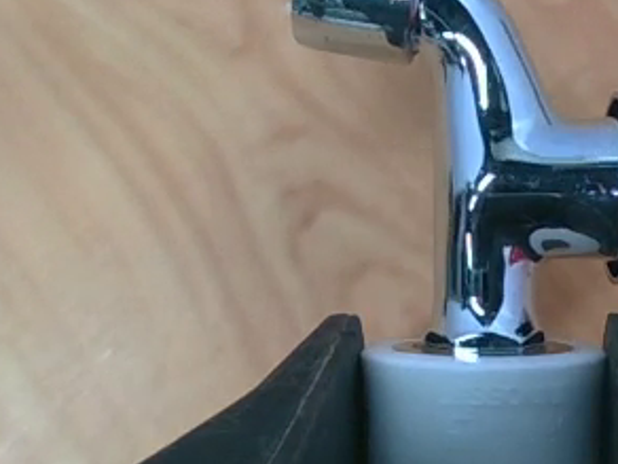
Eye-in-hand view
the spot at pixel x=392, y=7 depth estimate	12.6 cm
the shiny chrome faucet at x=523, y=151 observed depth	12.3 cm
closer one (the spot at pixel x=30, y=45, the white elbow fitting at x=481, y=458)	the white elbow fitting at x=481, y=458
the spot at pixel x=394, y=276 depth (from camera)	18.1 cm
more remote of the spot at pixel x=417, y=87 and the spot at pixel x=320, y=32	the spot at pixel x=417, y=87
farther from lens, the spot at pixel x=288, y=164 or the spot at pixel x=445, y=79	the spot at pixel x=288, y=164
range the white elbow fitting at x=481, y=458 to the spot at pixel x=320, y=32	6.3 cm
